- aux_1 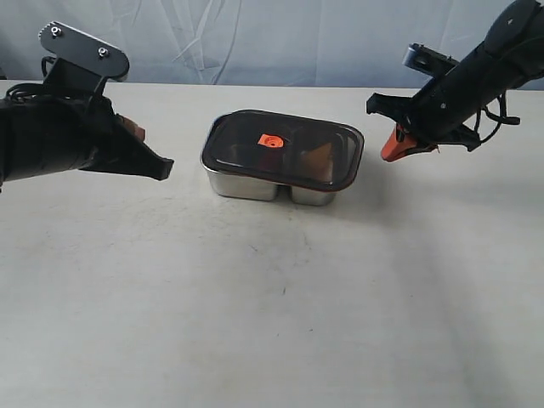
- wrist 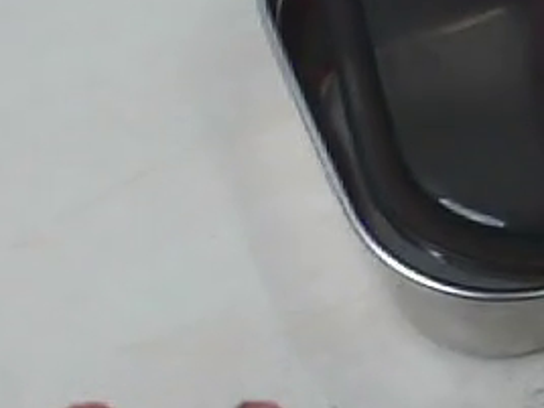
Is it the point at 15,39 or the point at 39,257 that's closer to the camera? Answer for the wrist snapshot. The point at 39,257
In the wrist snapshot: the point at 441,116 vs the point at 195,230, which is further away The point at 195,230
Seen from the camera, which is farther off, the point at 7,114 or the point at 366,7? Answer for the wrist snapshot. The point at 7,114
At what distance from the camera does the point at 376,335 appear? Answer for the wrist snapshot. 12.3 inches
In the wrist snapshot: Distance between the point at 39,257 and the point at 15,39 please 4.3 inches
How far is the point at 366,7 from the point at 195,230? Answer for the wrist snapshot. 3.9 inches
